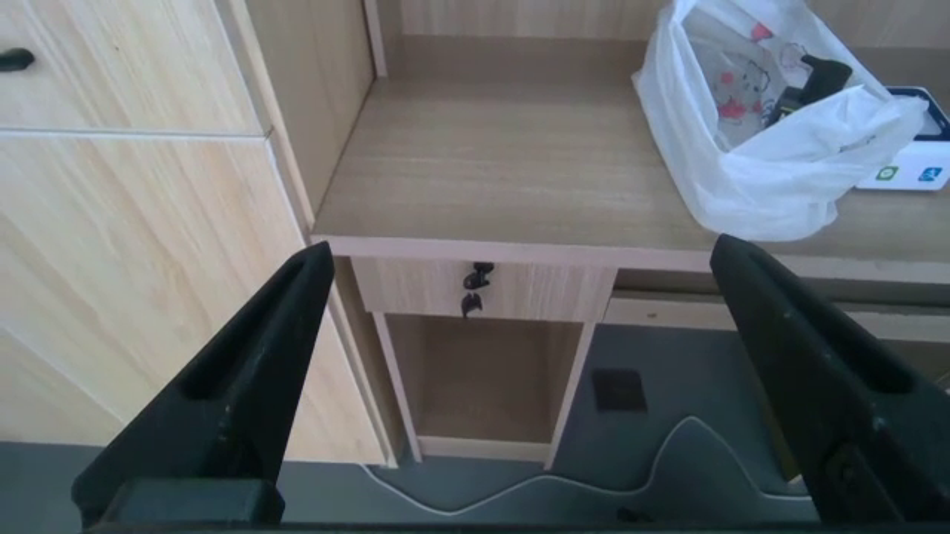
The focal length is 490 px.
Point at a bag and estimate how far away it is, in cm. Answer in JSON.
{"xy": [763, 178], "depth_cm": 40.4}
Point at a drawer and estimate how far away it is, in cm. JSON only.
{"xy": [536, 291], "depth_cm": 50.9}
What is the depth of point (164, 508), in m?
0.062
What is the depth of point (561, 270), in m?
0.483
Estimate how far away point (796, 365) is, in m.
0.093
